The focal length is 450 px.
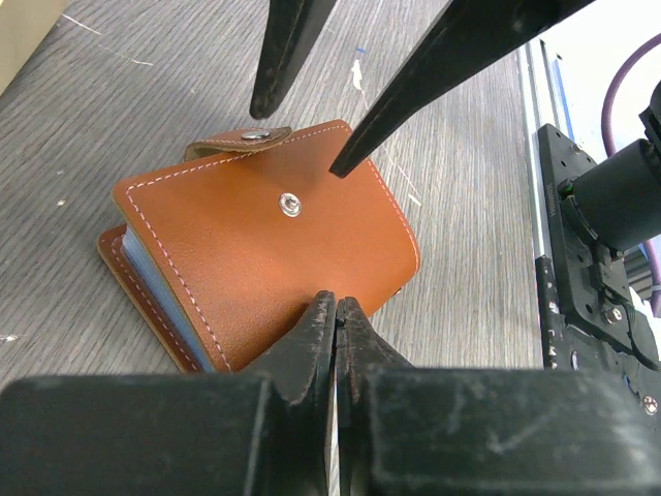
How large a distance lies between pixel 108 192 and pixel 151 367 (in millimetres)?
61

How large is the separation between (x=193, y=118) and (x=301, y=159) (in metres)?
0.055

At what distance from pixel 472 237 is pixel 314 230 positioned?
0.425ft

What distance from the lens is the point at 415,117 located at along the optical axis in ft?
0.933

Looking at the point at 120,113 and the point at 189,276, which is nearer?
the point at 189,276

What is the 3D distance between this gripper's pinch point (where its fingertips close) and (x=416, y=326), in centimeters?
6.2

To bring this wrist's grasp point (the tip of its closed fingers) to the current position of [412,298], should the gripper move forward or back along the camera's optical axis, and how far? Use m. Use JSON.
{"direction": "forward", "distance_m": 0.055}

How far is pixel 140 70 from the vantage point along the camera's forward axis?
18.4 cm

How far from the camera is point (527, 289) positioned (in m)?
0.258

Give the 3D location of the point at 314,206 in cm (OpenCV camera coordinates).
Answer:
(-0.6, -1.5, 16.1)

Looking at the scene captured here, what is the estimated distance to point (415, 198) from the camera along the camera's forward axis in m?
0.242

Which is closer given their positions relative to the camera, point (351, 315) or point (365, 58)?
point (351, 315)

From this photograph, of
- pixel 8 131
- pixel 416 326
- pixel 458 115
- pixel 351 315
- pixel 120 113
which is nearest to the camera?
pixel 351 315

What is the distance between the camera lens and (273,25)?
116 millimetres

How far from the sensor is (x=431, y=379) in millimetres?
34

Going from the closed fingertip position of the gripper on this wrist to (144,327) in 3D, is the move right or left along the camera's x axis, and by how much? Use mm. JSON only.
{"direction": "left", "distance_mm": 58}

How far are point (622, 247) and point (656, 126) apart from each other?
8.1 centimetres

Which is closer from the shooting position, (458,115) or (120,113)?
(120,113)

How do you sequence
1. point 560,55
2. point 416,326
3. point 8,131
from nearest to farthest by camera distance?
point 8,131 → point 416,326 → point 560,55

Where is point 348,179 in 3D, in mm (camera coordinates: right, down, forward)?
(7, -27, 177)

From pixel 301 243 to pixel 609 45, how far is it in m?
0.554

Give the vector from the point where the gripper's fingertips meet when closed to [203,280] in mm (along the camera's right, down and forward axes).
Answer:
(-37, -10, -23)

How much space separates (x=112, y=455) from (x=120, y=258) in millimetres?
119

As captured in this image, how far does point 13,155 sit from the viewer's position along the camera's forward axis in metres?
0.141

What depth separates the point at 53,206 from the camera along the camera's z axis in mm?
140

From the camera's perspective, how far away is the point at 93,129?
6.29 inches

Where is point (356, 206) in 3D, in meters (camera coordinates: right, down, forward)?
(0.010, -0.016, 0.174)
